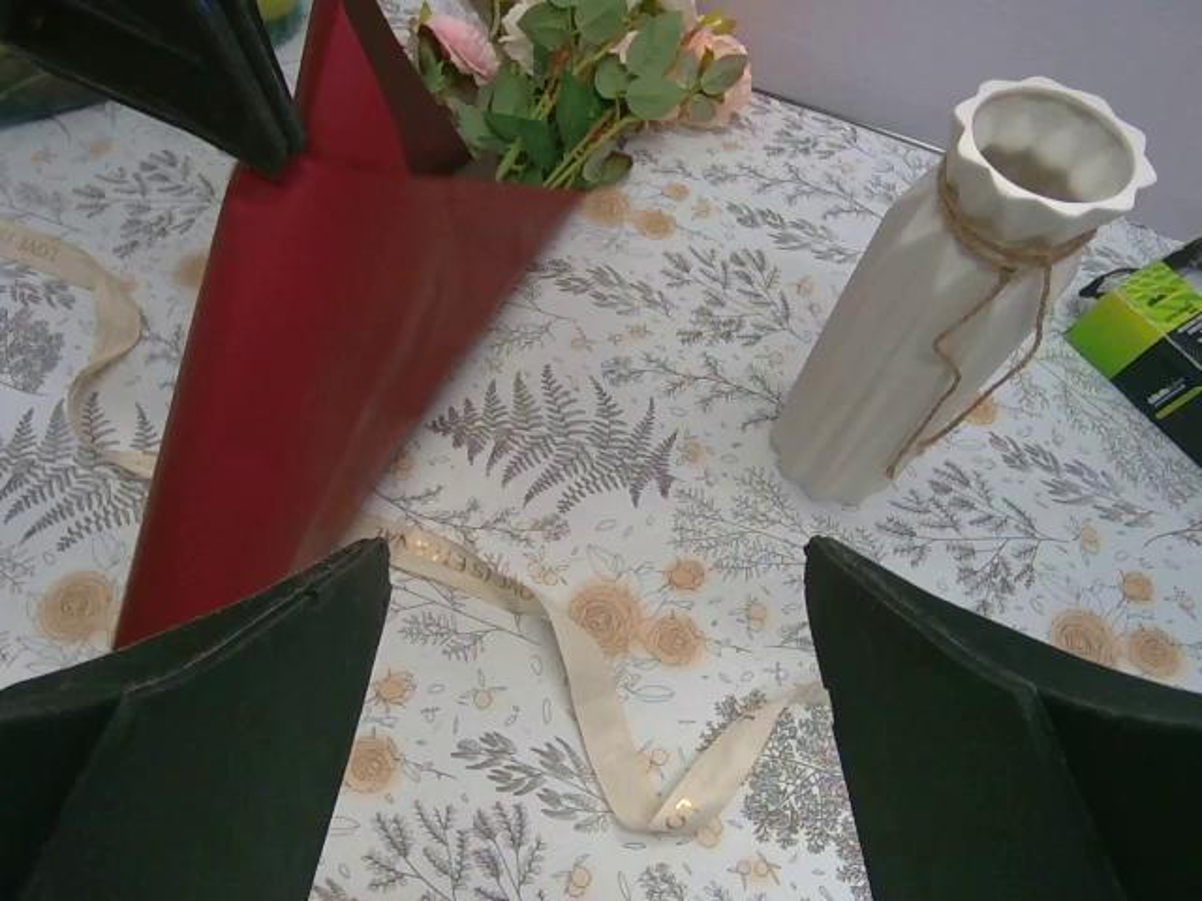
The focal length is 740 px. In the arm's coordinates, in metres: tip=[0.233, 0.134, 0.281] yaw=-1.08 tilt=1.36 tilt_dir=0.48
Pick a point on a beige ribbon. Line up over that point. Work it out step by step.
Beige ribbon: pixel (423, 554)
Where the gripper would land: (577, 734)
Error right in the picture ~ -0.090 m
Error up in the picture ~ 0.096 m
Picture right, in the arm's axes = (cos(yaw), sin(yaw)) = (cos(-1.08), sin(-1.08)) = (0.471, -0.882)
Picture up, in the arm's axes = (-sin(yaw), cos(yaw)) = (0.882, 0.471)
Move = error right * picture right + error up * picture up = -0.090 * (0.471, -0.882) + 0.096 * (0.882, 0.471) = (0.042, 0.125) m
Target = tip + move = (0.233, 0.134) + (0.042, 0.125) = (0.275, 0.259) m
Length of the move = sqrt(0.042**2 + 0.125**2) = 0.132 m
Lined up already (within 0.02 m)? 0.132 >= 0.02, so no
